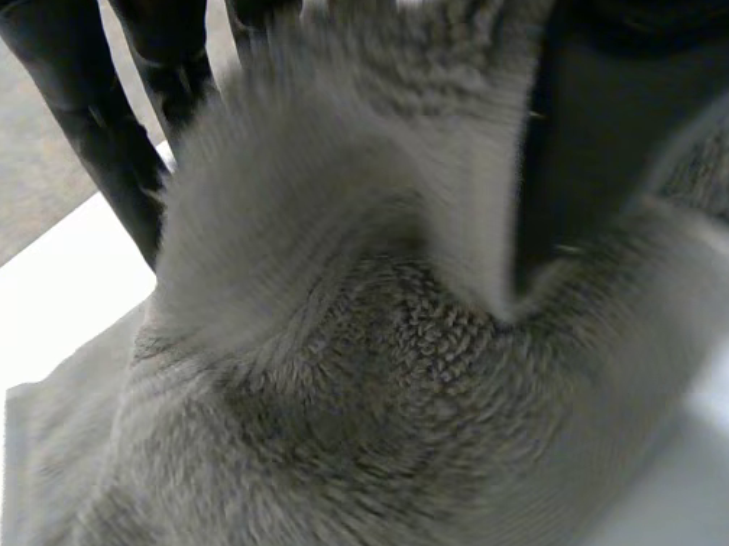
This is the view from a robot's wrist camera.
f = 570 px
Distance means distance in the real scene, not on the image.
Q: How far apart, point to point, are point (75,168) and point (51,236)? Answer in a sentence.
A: It comes to 76 millimetres.
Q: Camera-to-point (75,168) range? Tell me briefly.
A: Roughly 589 millimetres.
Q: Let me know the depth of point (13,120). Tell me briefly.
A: Depth: 549 millimetres.
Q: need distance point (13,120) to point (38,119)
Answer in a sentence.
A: They're about 22 millimetres apart.
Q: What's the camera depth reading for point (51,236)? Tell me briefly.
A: Looks like 577 millimetres.
